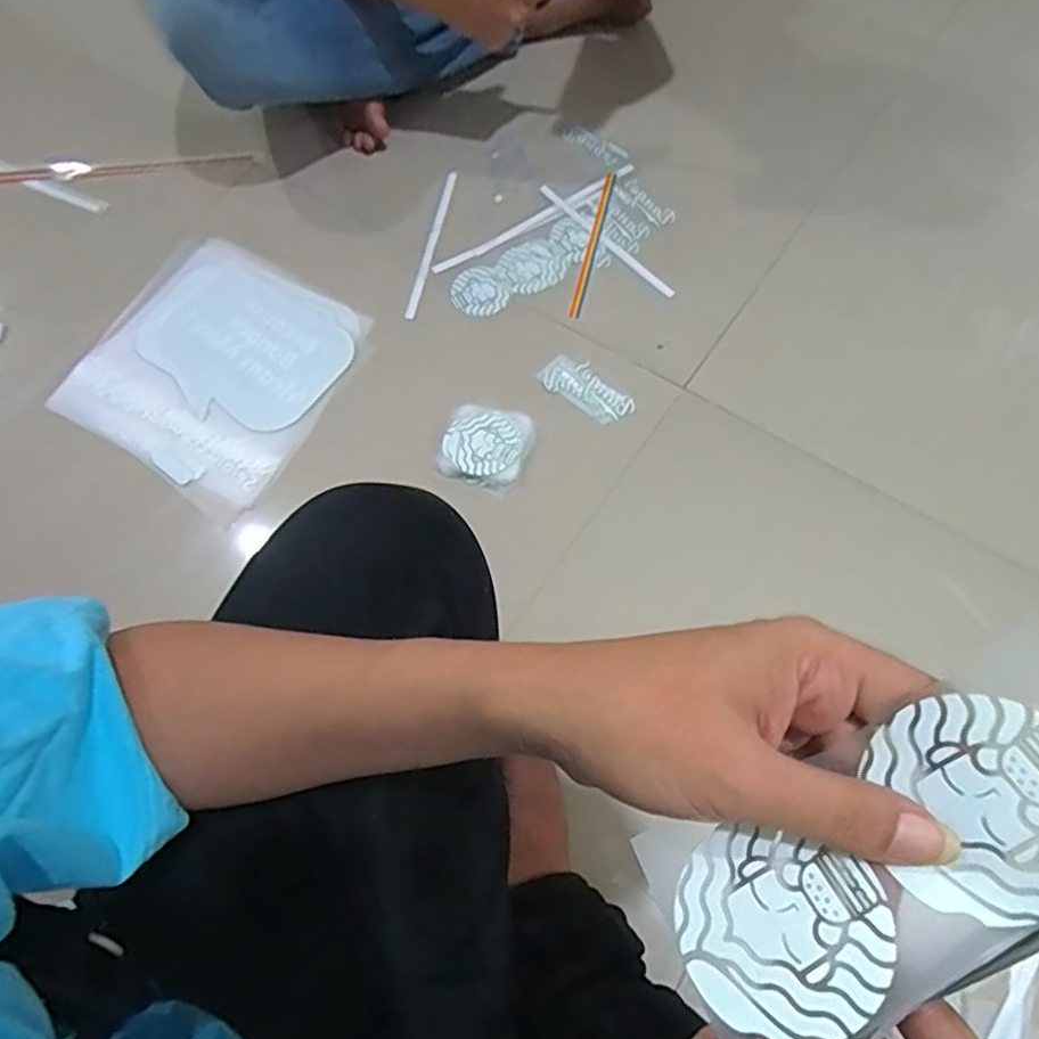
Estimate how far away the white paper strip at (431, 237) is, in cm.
80.5
